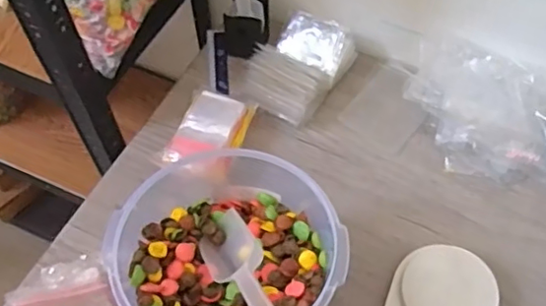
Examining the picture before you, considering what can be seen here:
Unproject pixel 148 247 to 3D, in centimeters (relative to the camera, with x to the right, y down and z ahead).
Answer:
(-12.1, 9.3, 58.4)

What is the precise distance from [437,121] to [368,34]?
0.570 feet

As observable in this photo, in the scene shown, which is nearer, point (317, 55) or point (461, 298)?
point (461, 298)

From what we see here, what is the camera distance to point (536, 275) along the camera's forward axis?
27.51 inches

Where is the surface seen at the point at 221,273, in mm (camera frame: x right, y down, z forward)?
(-52, 121, 593)

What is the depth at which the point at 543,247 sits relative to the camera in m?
0.718

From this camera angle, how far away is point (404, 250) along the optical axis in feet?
2.411

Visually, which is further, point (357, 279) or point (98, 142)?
point (98, 142)

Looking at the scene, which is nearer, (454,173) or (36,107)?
(454,173)

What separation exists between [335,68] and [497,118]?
0.237 metres

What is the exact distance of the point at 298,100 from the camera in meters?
0.800

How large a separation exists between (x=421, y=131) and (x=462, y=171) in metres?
0.084

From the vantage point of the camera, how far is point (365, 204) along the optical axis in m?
0.770

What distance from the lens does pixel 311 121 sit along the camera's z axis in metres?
0.835

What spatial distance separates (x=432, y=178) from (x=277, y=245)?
27.7 cm

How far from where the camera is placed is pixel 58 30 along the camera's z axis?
69.1cm

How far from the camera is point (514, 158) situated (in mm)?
761

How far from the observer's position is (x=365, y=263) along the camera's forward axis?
73.5 cm

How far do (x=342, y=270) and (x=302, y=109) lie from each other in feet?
1.058

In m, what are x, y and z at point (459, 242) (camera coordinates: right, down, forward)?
(0.236, 0.113, 0.721)

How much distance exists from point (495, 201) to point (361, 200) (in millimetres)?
179

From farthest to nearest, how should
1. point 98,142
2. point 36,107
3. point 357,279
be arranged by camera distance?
point 36,107, point 98,142, point 357,279

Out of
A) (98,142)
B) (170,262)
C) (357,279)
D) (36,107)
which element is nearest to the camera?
(170,262)
